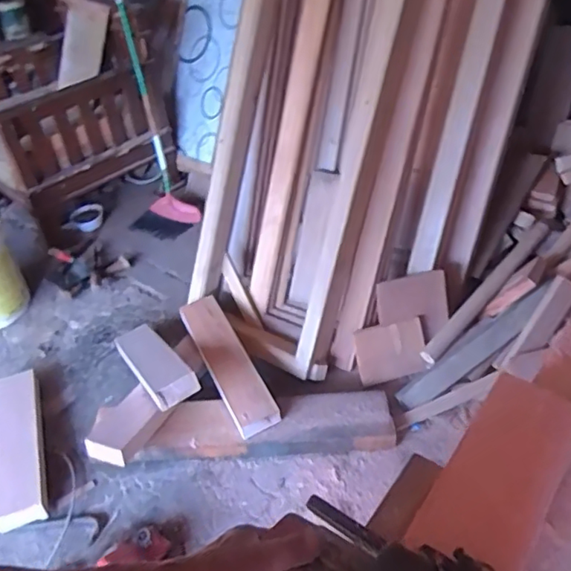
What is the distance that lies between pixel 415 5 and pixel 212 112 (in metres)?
1.10

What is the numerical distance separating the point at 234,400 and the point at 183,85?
150.0 cm

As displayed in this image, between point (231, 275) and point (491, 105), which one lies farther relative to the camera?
point (231, 275)

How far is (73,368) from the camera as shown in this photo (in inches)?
70.36

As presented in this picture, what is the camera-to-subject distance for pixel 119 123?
7.698 ft

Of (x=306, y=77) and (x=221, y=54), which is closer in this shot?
(x=306, y=77)

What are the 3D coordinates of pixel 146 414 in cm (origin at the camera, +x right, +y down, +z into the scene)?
(-37.3, 34.7, 151.2)

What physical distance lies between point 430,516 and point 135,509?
104.3 centimetres

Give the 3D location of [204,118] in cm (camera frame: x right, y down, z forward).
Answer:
(-35.1, -72.0, 239.1)

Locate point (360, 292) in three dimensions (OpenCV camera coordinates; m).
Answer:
(0.227, 0.021, 1.686)

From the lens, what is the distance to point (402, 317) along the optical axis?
65.03 inches

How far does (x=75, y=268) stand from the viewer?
2.15 m

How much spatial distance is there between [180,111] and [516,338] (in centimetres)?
165.9

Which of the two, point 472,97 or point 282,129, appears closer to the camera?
point 472,97

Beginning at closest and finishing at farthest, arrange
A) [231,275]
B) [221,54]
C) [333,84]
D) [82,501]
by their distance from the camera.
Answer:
[82,501], [333,84], [231,275], [221,54]

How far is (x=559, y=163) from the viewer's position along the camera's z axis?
1822 millimetres

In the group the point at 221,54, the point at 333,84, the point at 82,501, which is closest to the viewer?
the point at 82,501

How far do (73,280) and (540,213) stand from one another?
1696 mm

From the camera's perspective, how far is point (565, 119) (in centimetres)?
193.9

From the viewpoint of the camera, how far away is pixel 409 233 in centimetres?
175.5

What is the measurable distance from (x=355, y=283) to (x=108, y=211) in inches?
54.81

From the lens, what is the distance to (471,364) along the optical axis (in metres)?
1.60

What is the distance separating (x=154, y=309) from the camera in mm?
1990
